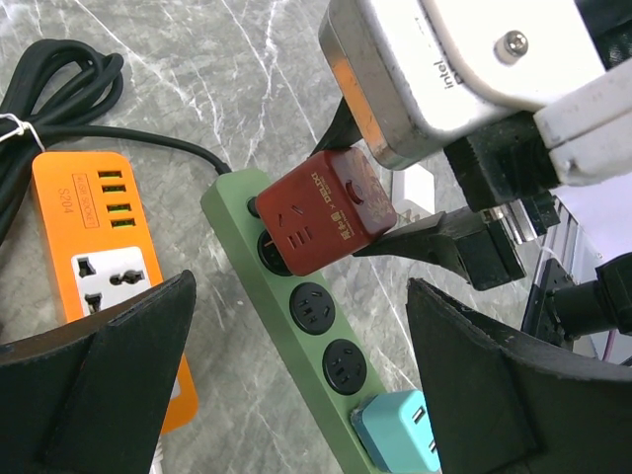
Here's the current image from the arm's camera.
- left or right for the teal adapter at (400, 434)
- Right.
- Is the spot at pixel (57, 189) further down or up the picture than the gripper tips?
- Up.
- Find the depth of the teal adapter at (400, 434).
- 21.5 centimetres.
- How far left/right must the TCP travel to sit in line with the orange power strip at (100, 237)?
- 10.9 centimetres left.
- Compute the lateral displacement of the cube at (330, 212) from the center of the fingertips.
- 1.3 centimetres right.
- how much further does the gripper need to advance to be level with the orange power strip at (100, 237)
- 4.8 centimetres.
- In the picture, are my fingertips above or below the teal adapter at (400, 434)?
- Above.
